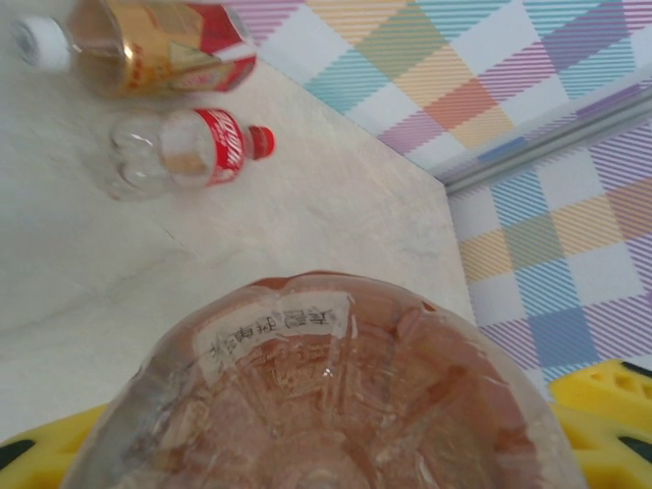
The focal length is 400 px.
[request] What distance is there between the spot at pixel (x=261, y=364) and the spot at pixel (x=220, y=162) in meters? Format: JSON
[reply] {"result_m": 0.247}
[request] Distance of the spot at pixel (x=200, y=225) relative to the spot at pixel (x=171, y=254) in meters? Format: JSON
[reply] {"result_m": 0.039}
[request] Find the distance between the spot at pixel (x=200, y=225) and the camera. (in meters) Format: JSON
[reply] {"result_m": 0.334}
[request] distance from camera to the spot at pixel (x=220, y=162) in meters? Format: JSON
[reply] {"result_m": 0.300}
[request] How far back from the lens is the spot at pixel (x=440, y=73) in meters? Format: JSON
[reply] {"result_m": 0.554}
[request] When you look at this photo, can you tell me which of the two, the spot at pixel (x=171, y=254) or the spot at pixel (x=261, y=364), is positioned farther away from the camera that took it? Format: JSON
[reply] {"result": "spot at pixel (x=171, y=254)"}
